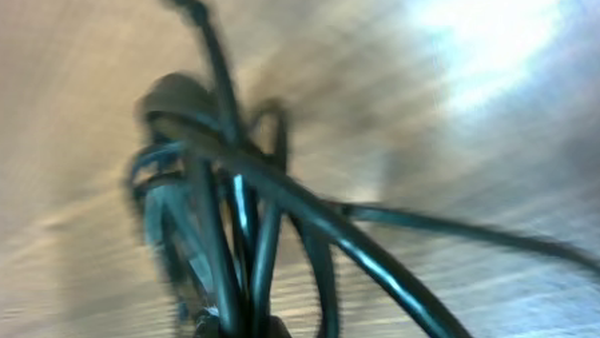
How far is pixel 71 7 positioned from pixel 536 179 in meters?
0.242

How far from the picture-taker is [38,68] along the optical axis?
0.265 metres

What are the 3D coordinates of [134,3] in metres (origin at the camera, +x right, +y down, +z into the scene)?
(-0.083, -0.083, 0.210)

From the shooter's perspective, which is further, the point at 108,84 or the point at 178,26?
the point at 108,84

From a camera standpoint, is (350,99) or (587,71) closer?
(587,71)

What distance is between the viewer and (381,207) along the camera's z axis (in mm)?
173

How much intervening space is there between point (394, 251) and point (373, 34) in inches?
3.27

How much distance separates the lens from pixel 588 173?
137 mm

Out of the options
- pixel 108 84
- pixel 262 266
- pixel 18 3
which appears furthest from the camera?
pixel 18 3

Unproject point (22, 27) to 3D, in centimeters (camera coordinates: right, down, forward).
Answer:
(-17.9, -9.2, 26.3)

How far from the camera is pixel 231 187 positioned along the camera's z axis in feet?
0.321

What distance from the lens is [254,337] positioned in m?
0.088

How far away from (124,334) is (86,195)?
104mm

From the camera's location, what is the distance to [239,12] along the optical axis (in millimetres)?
182

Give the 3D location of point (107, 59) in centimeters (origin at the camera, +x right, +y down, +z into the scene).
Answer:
(-10.6, -6.0, 23.0)

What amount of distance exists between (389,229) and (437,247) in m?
0.019

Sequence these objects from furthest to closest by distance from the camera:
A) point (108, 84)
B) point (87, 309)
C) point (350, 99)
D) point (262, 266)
point (87, 309) > point (108, 84) > point (350, 99) > point (262, 266)

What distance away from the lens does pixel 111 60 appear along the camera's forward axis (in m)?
0.229

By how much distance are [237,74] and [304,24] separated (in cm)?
3.8

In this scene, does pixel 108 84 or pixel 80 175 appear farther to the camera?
pixel 80 175

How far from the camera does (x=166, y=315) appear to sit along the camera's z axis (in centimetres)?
26.2

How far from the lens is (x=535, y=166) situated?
0.144 meters
